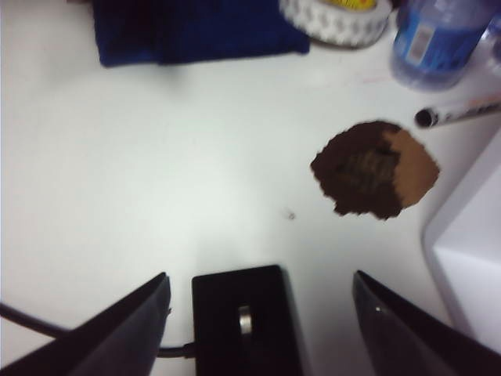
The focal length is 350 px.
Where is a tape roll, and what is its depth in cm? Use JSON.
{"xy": [331, 23], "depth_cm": 33.0}
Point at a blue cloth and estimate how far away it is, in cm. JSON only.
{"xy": [164, 31], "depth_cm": 34.4}
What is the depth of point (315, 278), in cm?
21.6
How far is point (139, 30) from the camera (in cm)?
35.2
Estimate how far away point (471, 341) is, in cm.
7.0
